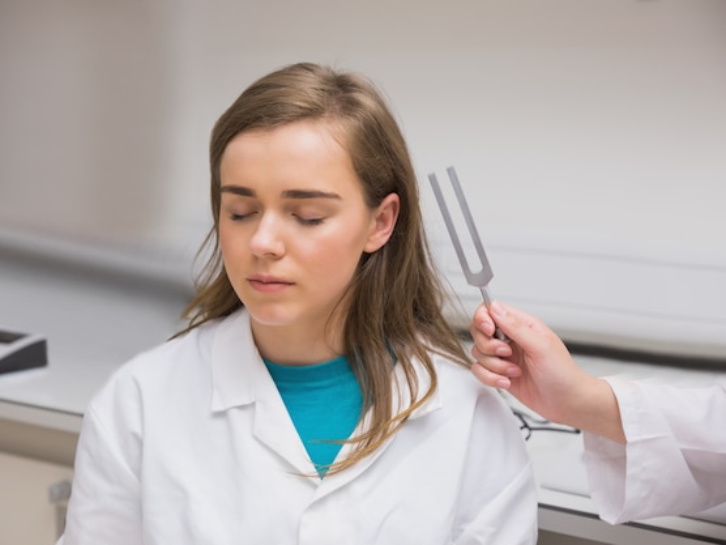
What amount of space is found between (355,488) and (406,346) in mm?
198

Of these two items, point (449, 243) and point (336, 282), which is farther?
point (449, 243)

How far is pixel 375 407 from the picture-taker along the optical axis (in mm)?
1095

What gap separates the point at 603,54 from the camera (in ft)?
4.99

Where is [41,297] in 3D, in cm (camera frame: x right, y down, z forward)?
(-72, 6, 202)

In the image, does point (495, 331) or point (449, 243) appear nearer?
point (495, 331)

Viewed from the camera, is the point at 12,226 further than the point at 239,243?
Yes

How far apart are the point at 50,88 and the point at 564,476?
54.5 inches

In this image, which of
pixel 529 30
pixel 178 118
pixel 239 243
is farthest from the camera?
pixel 178 118

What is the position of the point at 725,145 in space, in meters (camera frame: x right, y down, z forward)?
(0.58, -0.20, 1.47)

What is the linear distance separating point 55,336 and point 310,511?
1.05 m

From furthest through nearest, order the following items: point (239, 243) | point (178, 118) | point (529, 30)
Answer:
point (178, 118) > point (529, 30) > point (239, 243)

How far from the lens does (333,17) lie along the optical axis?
1.72 m

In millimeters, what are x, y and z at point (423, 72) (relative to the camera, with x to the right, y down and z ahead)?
(111, -366, 1674)

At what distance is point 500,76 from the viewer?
5.26ft

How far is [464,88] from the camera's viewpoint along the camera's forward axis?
64.7 inches

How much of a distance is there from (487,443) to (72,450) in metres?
0.87

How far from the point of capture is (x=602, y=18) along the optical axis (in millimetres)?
1506

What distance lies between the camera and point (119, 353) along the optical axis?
72.2 inches

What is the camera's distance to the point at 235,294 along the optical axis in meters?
1.21

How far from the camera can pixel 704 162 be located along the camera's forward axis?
1.49m

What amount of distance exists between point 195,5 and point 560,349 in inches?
44.8

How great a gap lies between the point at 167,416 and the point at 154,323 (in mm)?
841
